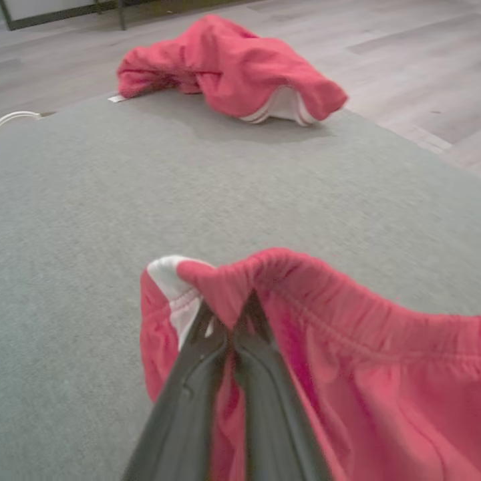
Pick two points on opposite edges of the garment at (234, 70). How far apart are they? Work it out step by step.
Actual size ≈ 8.5 cm
Endpoints: (226, 114), (243, 27)
Size in pixels = √((243 - 226)² + (114 - 27)²) = 89 px
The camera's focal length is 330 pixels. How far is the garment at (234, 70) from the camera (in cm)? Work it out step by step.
Distance = focal length × actual size / size in pixels = 330 × 8.5 / 89 = 31.5 cm
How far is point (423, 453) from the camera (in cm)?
13.3
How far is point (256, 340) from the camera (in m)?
0.08
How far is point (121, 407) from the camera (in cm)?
18.5
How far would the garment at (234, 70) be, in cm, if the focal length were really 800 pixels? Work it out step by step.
Distance = focal length × actual size / size in pixels = 800 × 8.5 / 89 = 76.4 cm
